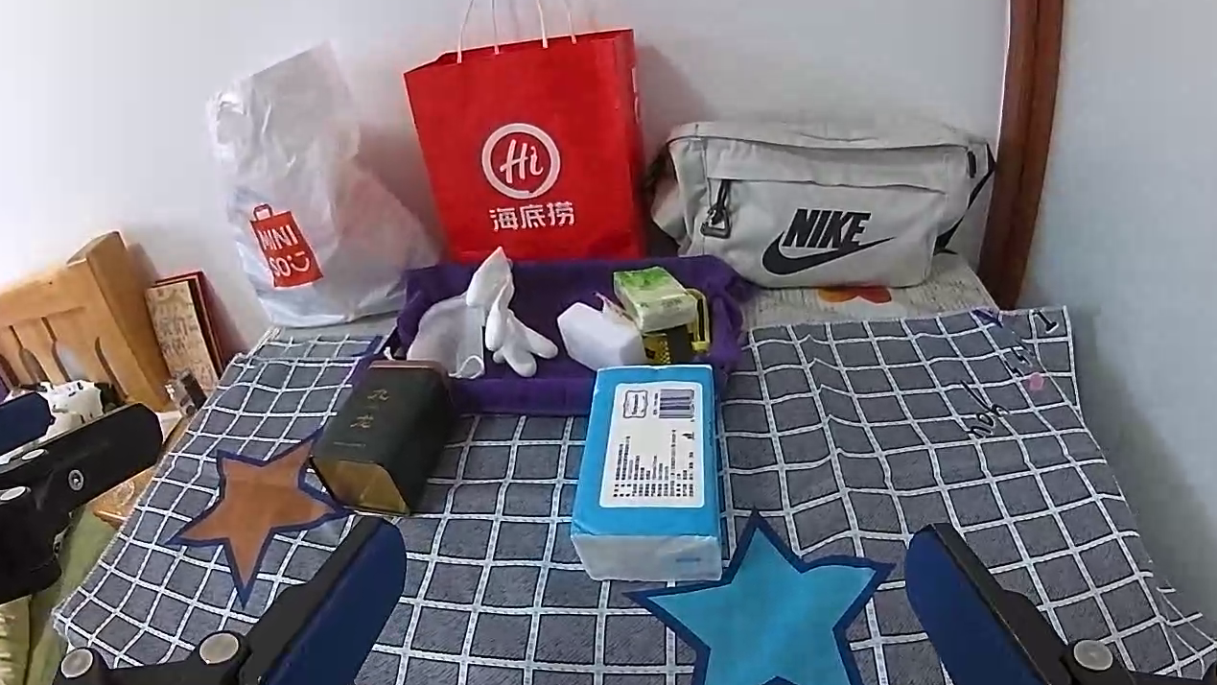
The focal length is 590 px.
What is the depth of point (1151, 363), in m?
0.446
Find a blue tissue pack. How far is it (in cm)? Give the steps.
Location: (646, 496)
Endpoints: (579, 475), (718, 472)
Span in pixels = sqrt((718 - 579)**2 + (475 - 472)**2) = 139 px
True span ~ 8.9 cm
Distance from the camera = focal length * true span / span in pixels = 590 * 8.9 / 139 = 37.8 cm
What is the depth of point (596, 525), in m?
0.344
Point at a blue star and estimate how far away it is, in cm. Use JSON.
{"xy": [769, 625], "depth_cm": 33.2}
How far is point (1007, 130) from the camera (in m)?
0.642
